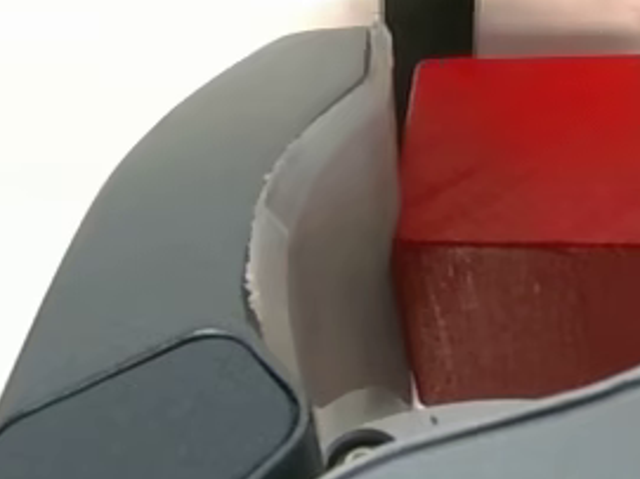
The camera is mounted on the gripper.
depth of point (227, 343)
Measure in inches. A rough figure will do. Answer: 3 inches.
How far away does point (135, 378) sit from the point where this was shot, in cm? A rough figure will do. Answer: 8 centimetres.
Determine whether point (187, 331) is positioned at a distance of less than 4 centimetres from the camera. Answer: No.
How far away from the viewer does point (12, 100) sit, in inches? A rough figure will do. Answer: 8 inches.
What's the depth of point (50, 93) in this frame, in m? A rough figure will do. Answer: 0.20 metres.
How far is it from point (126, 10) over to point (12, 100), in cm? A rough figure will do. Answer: 4 centimetres.
